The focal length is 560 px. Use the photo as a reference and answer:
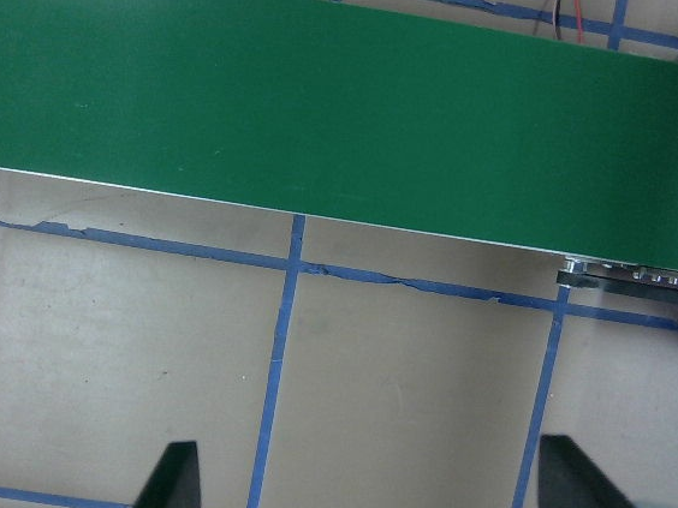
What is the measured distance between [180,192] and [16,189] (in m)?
0.17

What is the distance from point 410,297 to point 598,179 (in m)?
0.17

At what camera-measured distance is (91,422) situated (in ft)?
1.60

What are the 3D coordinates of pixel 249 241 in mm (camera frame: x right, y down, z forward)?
(-76, -10, 475)

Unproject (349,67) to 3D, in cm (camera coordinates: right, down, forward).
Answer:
(0.7, -13.1, 39.3)

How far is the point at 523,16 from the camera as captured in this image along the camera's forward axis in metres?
0.46

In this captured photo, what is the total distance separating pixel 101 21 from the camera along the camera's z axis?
14.94 inches

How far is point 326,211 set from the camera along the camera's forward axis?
401 millimetres

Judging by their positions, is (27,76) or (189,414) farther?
(189,414)

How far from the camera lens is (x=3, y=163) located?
384 mm

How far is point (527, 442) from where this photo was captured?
516 mm

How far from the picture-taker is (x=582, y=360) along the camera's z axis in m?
0.51

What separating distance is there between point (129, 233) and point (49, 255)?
0.07 metres

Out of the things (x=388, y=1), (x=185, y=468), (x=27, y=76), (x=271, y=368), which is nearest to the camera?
(x=185, y=468)

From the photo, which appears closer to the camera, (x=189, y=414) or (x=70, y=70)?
(x=70, y=70)

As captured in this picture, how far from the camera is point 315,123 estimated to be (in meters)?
0.40

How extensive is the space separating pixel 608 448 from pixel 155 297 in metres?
0.43

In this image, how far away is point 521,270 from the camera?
0.49 metres

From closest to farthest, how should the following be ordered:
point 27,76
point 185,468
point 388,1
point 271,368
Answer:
1. point 185,468
2. point 27,76
3. point 388,1
4. point 271,368

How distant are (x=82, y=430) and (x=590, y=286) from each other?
0.45m

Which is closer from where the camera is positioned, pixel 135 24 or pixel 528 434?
pixel 135 24

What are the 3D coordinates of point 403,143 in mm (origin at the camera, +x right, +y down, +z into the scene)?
(46, -79, 400)

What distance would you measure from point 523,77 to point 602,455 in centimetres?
35.3
